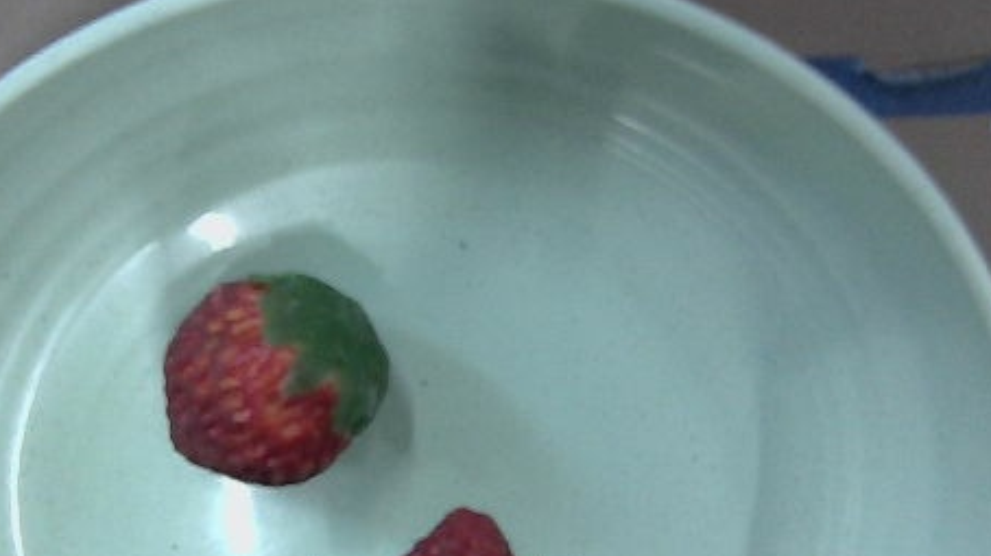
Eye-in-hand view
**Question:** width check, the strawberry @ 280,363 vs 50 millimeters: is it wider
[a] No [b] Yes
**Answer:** a

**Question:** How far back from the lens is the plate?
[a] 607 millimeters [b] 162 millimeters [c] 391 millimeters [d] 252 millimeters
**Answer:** b

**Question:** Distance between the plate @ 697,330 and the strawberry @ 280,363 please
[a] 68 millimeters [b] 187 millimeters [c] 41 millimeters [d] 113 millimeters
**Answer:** a

